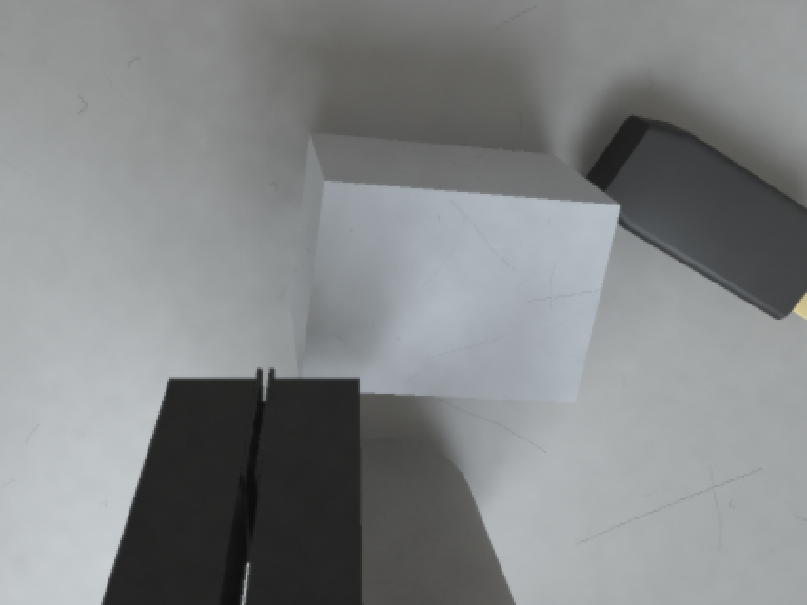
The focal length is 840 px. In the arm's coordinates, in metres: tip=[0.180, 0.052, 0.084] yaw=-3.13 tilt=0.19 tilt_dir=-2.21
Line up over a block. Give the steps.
Block: at (448, 269)
Where the gripper would land: (263, 299)
Offset right in the picture ≈ 0.023 m
Offset up in the picture ≈ 0.014 m
Picture right, in the arm's axes = (cos(yaw), sin(yaw)) = (cos(-3.13), sin(-3.13)) = (-1.000, -0.012)
Picture up, in the arm's axes = (-sin(yaw), cos(yaw)) = (0.012, -1.000)
Move = offset right × picture right + offset up × picture up = 0.023 × (-1.000, -0.012) + 0.014 × (0.012, -1.000) = (-0.023, -0.014) m
Target = tip + move = (0.180, 0.052) + (-0.023, -0.014) = (0.157, 0.038) m
Length of the move = √((-0.023)² + (-0.014)²) = 0.027 m
Lined up to begin with (within 0.02 m)? 0.027 ≥ 0.02, so no
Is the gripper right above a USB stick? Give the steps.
USB stick: at (729, 225)
Where the gripper would land: (263, 299)
Offset right in the picture ≈ 0.069 m
Offset up in the picture ≈ 0.013 m
Picture right, in the arm's axes = (cos(yaw), sin(yaw)) = (cos(-3.13), sin(-3.13)) = (-1.000, -0.012)
Picture up, in the arm's axes = (-sin(yaw), cos(yaw)) = (0.012, -1.000)
Move = offset right × picture right + offset up × picture up = 0.069 × (-1.000, -0.012) + 0.013 × (0.012, -1.000) = (-0.069, -0.014) m
Target = tip + move = (0.180, 0.052) + (-0.069, -0.014) = (0.111, 0.038) m
Length of the move = √((-0.069)² + (-0.014)²) = 0.070 m
Lined up (within 0.02 m)? 0.070 ≥ 0.02, so no
